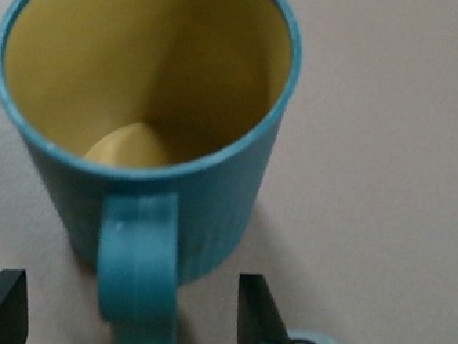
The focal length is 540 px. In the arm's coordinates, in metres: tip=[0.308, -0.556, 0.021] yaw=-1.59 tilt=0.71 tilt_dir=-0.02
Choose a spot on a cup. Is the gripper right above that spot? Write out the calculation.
Cup: at (149, 93)
Spot straight below the gripper: (132, 314)
Error right in the image ≈ 0.004 m
Error up in the image ≈ 0.089 m
Image right, in the arm's axes = (cos(yaw), sin(yaw)) = (cos(-1.59), sin(-1.59)) = (-0.019, -1.000)
Image up, in the arm's axes = (-sin(yaw), cos(yaw)) = (1.000, -0.019)
Move = error right · image right + error up · image up = 0.004 · (-0.019, -1.000) + 0.089 · (1.000, -0.019) = (0.089, -0.006) m
Target = tip + move = (0.308, -0.556) + (0.089, -0.006) = (0.397, -0.562) m
Distance to move = √(0.089² + (-0.006)²) = 0.089 m
Lined up (within 0.02 m)? 0.089 ≥ 0.02, so no
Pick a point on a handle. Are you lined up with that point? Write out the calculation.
Handle: at (137, 279)
Spot straight below the gripper: (132, 314)
Error right in the image ≈ 0.004 m
Error up in the image ≈ -0.009 m, ignoring height (the point only appears above the landing spot because of the viewpoint)
Image right, in the arm's axes = (cos(yaw), sin(yaw)) = (cos(-1.59), sin(-1.59)) = (-0.019, -1.000)
Image up, in the arm's axes = (-sin(yaw), cos(yaw)) = (1.000, -0.019)
Move = error right · image right + error up · image up = 0.004 · (-0.019, -1.000) + (-0.009) · (1.000, -0.019) = (-0.009, -0.004) m
Target = tip + move = (0.308, -0.556) + (-0.009, -0.004) = (0.299, -0.560) m
Distance to move = √((-0.009)² + (-0.004)²) = 0.010 m
Lined up (within 0.02 m)? 0.010 < 0.02, so yes
